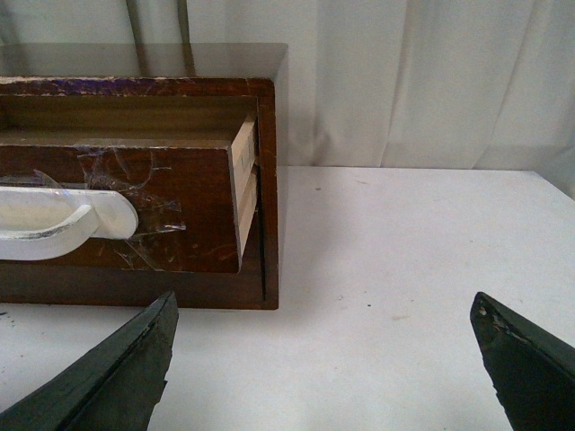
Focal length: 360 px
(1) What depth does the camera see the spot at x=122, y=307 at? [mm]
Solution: Approximately 353 mm.
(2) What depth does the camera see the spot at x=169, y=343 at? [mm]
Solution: Approximately 95 mm.
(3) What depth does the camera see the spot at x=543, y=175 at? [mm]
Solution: Approximately 634 mm.
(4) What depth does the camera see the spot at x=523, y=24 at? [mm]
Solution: Approximately 501 mm.
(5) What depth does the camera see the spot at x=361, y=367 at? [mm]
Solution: Approximately 300 mm.
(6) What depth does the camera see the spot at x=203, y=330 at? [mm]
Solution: Approximately 330 mm.
